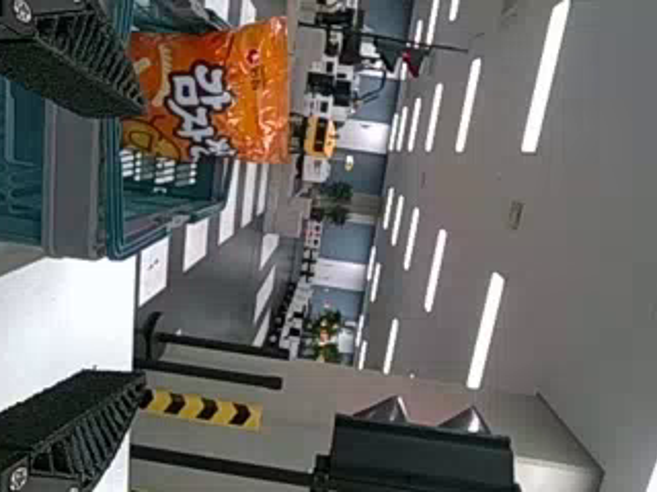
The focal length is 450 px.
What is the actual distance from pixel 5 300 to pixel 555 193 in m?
3.70

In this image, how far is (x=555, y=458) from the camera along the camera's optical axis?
98.88 inches

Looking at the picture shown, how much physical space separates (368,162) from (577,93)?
812.5 centimetres

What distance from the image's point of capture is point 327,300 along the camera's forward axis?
11.62 meters

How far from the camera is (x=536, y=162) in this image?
12.656 ft

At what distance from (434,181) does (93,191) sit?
7728 mm

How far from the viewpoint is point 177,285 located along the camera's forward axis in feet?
10.31

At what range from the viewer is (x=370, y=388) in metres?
3.04

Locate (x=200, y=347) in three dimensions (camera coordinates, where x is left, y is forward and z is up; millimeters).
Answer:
(828, 2838, -655)

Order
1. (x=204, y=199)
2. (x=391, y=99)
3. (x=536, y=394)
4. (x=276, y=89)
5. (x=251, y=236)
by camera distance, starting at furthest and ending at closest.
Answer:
(x=391, y=99) > (x=251, y=236) > (x=536, y=394) > (x=204, y=199) > (x=276, y=89)

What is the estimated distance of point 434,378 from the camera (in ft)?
19.11

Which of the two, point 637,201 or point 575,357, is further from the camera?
point 575,357

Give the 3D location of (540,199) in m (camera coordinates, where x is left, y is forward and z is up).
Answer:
(-1.734, 3.695, 0.379)

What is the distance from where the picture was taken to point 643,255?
242.4 centimetres

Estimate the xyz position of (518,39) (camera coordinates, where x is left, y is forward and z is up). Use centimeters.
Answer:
(-201.2, 476.7, 219.8)

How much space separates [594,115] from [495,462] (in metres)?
2.49

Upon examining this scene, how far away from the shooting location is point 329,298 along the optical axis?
11618 mm

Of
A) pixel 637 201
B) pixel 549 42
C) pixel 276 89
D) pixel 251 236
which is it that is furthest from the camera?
pixel 251 236

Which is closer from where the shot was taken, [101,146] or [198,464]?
[101,146]

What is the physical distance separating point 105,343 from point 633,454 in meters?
2.63

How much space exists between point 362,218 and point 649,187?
9079 mm

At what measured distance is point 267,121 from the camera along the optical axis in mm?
482

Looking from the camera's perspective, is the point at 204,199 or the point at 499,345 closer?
the point at 204,199
